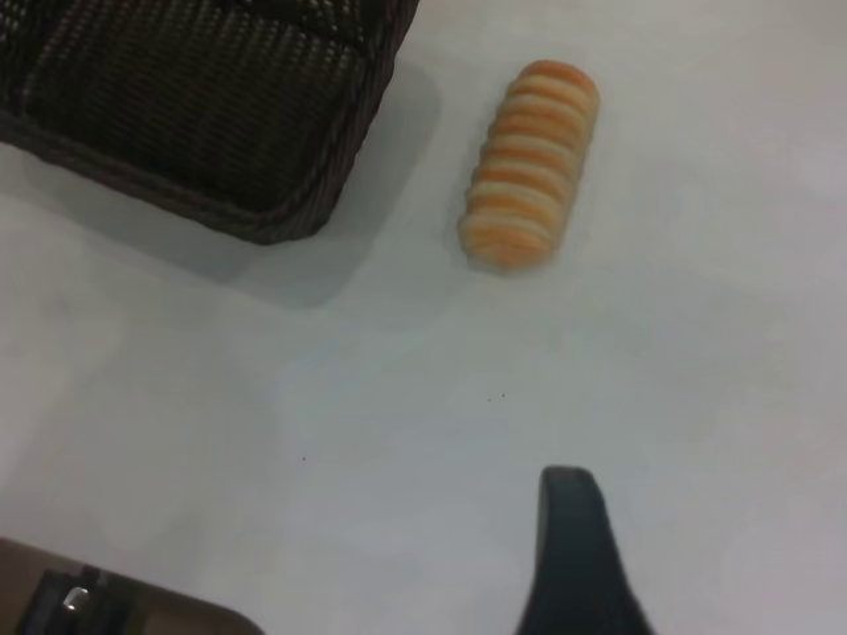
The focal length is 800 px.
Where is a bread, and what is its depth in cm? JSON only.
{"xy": [522, 192], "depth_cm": 47.3}
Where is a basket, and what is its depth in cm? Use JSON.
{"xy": [225, 113], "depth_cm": 51.7}
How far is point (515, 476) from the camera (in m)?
0.451
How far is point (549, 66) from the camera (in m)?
0.502
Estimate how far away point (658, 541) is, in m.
0.435
